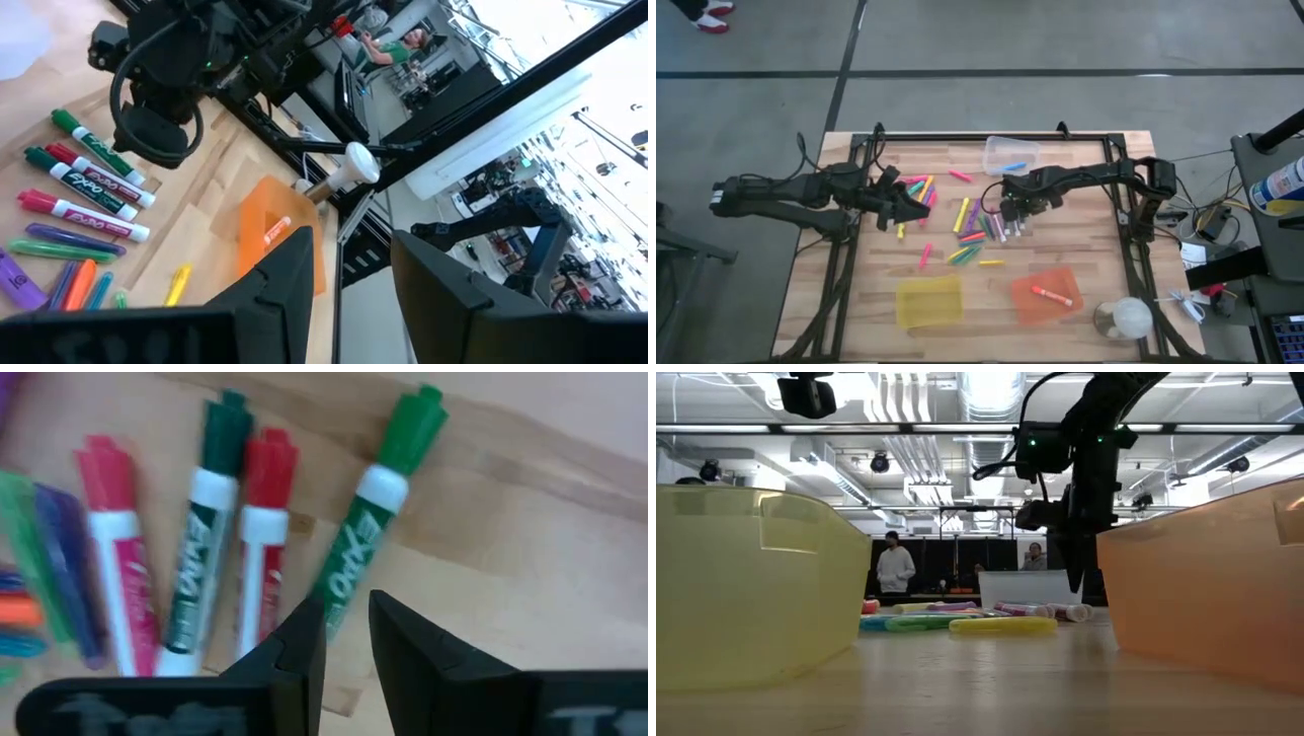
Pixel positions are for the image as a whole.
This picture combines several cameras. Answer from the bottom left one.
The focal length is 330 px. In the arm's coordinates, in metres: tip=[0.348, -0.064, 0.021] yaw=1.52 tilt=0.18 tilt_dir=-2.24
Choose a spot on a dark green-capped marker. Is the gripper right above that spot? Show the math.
Dark green-capped marker: at (207, 533)
Going straight down, the gripper lands at: (357, 588)
Gap right in the picture ≈ -0.059 m
Gap up in the picture ≈ 0.019 m
Picture right, in the arm's axes = (cos(yaw), sin(yaw)) = (cos(1.52), sin(1.52)) = (0.051, 0.999)
Picture up, in the arm's axes = (-sin(yaw), cos(yaw)) = (-0.999, 0.051)
Move = gap right × picture right + gap up × picture up = -0.059 × (0.051, 0.999) + 0.019 × (-0.999, 0.051) = (-0.022, -0.058) m
New position = tip + move = (0.348, -0.064) + (-0.022, -0.058) = (0.326, -0.122) m
Length of the move = √((-0.022)² + (-0.058)²) = 0.062 m
Lined up (within 0.02 m)? 0.062 ≥ 0.02, so no
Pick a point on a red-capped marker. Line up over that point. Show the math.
Red-capped marker: at (261, 539)
Going straight down, the gripper lands at: (357, 588)
Gap right in the picture ≈ -0.037 m
Gap up in the picture ≈ 0.017 m
Picture right, in the arm's axes = (cos(yaw), sin(yaw)) = (cos(1.52), sin(1.52)) = (0.051, 0.999)
Picture up, in the arm's axes = (-sin(yaw), cos(yaw)) = (-0.999, 0.051)
Move = gap right × picture right + gap up × picture up = -0.037 × (0.051, 0.999) + 0.017 × (-0.999, 0.051) = (-0.019, -0.036) m
New position = tip + move = (0.348, -0.064) + (-0.019, -0.036) = (0.329, -0.100) m
Length of the move = √((-0.019)² + (-0.036)²) = 0.041 m
Lined up before moving (within 0.02 m)? 0.041 ≥ 0.02, so no
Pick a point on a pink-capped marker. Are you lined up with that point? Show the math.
Pink-capped marker: at (108, 544)
Going straight down, the gripper lands at: (357, 588)
Gap right in the picture ≈ -0.101 m
Gap up in the picture ≈ 0.014 m
Picture right, in the arm's axes = (cos(yaw), sin(yaw)) = (cos(1.52), sin(1.52)) = (0.051, 0.999)
Picture up, in the arm's axes = (-sin(yaw), cos(yaw)) = (-0.999, 0.051)
Move = gap right × picture right + gap up × picture up = -0.101 × (0.051, 0.999) + 0.014 × (-0.999, 0.051) = (-0.019, -0.100) m
New position = tip + move = (0.348, -0.064) + (-0.019, -0.100) = (0.329, -0.164) m
Length of the move = √((-0.019)² + (-0.100)²) = 0.102 m
Lined up (within 0.02 m)? 0.102 ≥ 0.02, so no
